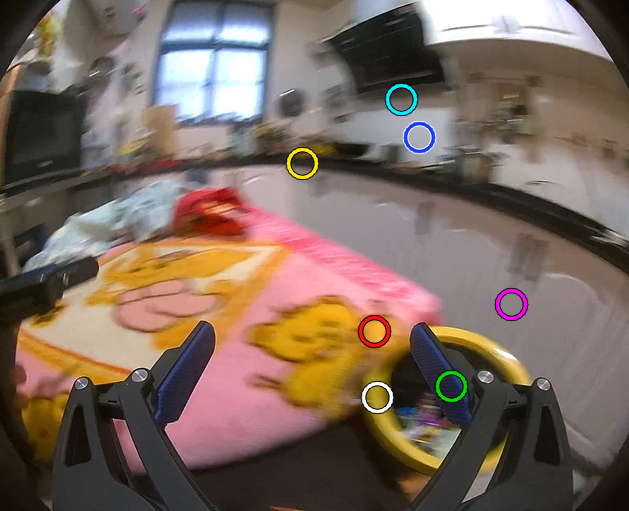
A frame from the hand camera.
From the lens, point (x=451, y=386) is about 2.6 inches away.
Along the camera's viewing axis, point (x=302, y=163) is 61.0 inches out.
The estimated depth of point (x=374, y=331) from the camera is 11.6 inches.
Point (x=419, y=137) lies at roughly 51.1 inches from the camera.
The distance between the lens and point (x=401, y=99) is 52.5 inches.
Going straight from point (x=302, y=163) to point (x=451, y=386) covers 64.5 inches.
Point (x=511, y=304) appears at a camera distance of 22.3 inches.
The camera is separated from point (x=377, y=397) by 9.8 inches.
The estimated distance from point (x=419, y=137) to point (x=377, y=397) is 60.3 inches.
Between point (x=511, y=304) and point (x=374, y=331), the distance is 24.4 inches.
